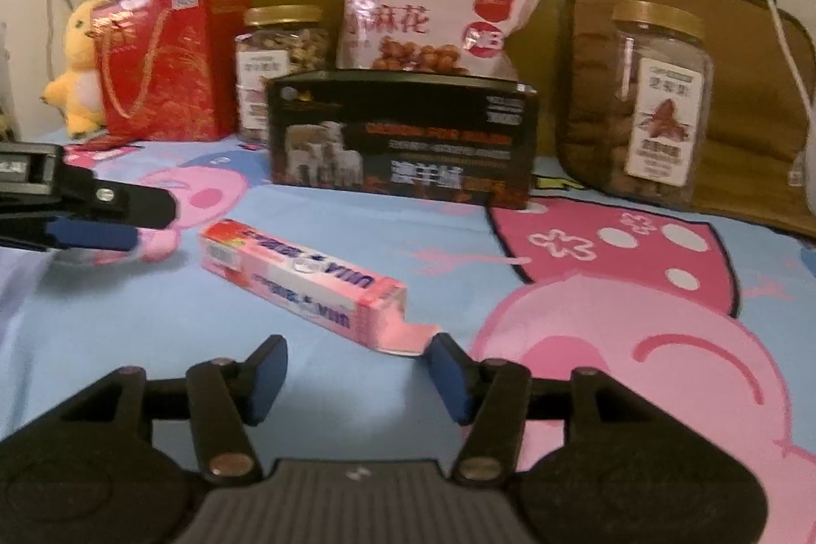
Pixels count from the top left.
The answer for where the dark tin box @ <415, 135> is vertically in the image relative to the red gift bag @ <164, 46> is down.
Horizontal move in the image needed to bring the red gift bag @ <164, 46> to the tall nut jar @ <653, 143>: right.
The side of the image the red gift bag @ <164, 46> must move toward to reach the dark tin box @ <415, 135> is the right.
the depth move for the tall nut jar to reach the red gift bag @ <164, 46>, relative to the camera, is farther
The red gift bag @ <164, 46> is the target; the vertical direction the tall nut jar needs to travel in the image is up.
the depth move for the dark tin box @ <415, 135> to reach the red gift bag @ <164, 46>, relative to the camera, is farther
